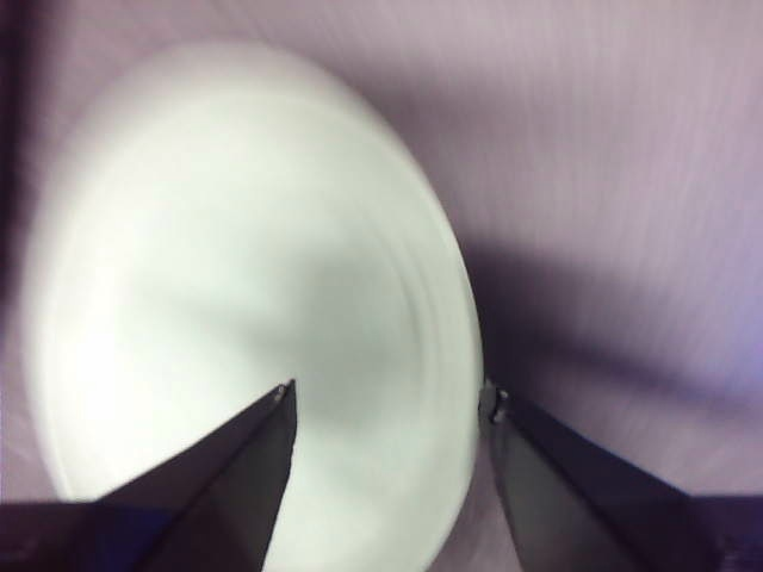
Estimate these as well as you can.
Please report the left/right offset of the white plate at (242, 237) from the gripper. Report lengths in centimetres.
Left 5.9 cm

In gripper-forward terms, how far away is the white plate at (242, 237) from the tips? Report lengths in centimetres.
10.1 cm

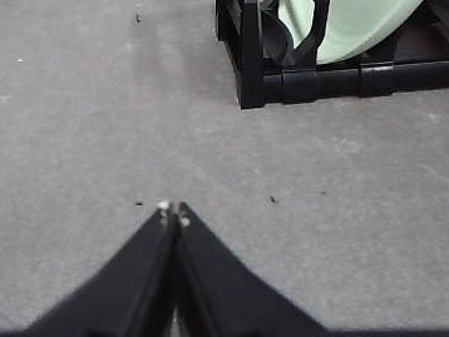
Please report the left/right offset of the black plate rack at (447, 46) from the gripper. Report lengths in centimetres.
Right 20.3 cm

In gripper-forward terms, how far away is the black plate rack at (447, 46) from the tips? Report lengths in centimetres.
31.0 cm

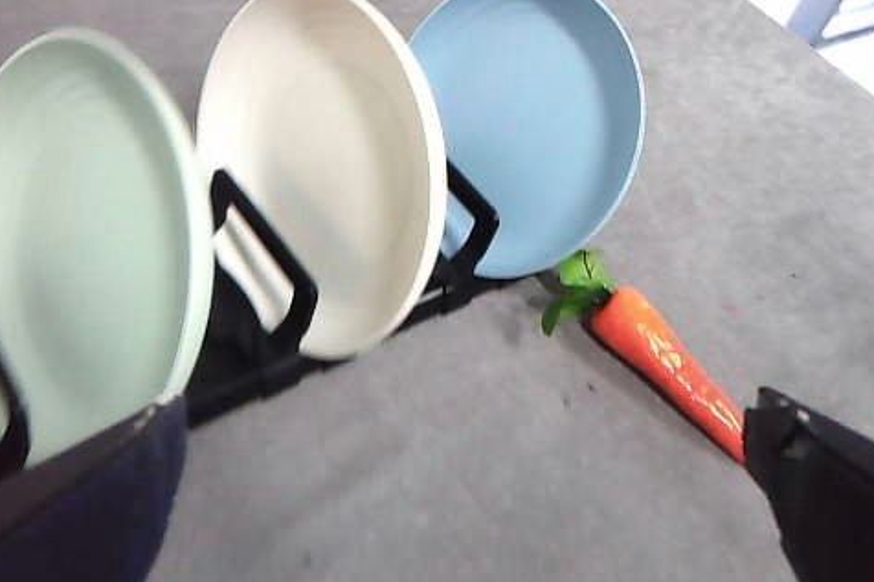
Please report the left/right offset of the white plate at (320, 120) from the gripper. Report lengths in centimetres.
Left 8.5 cm

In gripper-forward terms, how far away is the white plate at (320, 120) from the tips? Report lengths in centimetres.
35.5 cm

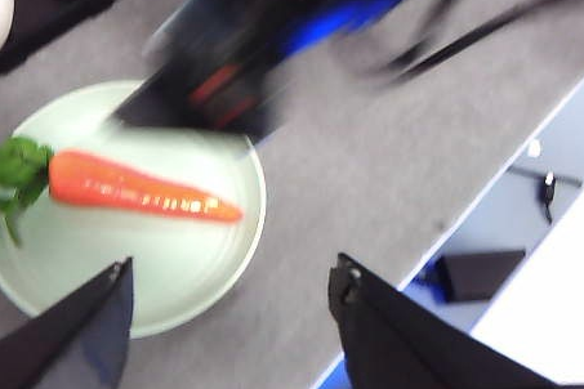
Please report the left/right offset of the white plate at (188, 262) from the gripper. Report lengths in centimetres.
Left 3.3 cm

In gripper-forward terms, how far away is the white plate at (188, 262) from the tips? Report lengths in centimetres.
25.8 cm

